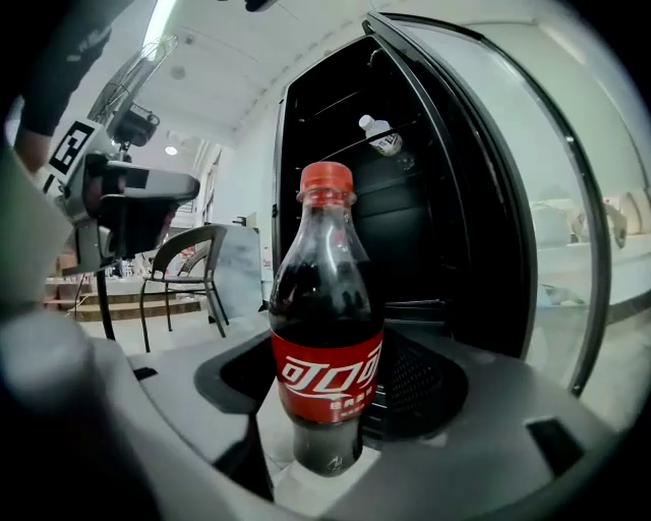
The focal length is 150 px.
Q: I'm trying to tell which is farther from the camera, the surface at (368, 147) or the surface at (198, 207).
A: surface at (198, 207)
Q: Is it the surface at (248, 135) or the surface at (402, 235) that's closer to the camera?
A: surface at (402, 235)
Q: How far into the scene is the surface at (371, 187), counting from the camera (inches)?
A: 21
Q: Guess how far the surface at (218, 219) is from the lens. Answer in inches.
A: 100
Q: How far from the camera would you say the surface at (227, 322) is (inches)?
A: 40
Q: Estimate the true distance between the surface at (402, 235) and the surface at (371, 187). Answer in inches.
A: 8
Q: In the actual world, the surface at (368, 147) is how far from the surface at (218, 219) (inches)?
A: 120
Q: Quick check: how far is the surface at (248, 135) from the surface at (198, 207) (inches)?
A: 246
